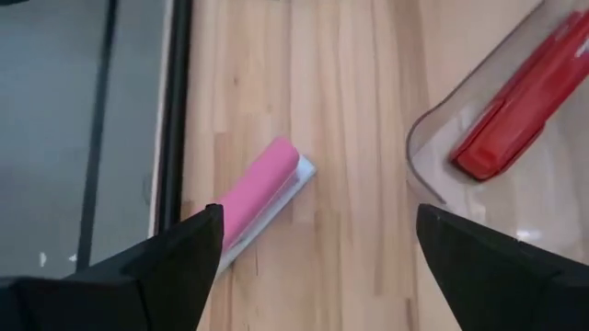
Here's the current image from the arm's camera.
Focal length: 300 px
Operator: Would the stapler at pixel (262, 199) remain out ahead of the end effector after it moves 0.2 metres forward? Reply YES or NO.
Robot: NO.
Operator: Does the stapler at pixel (262, 199) sit on the left-hand side of the gripper in this picture? Reply YES or NO.
Robot: YES.
